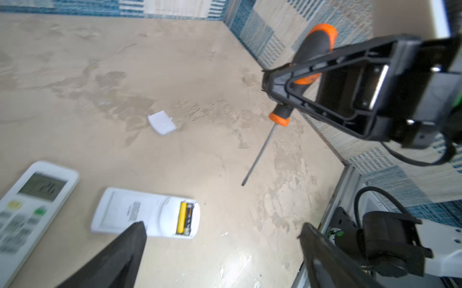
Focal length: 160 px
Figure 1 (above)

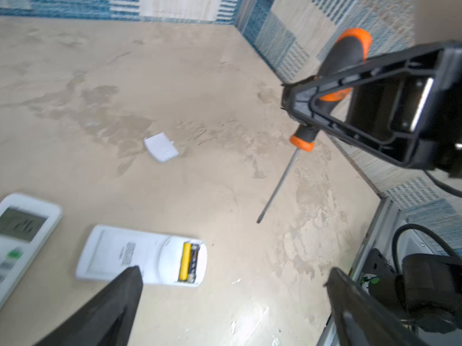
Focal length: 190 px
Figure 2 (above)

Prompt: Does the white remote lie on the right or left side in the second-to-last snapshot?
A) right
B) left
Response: B) left

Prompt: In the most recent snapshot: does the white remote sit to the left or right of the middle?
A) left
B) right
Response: A) left

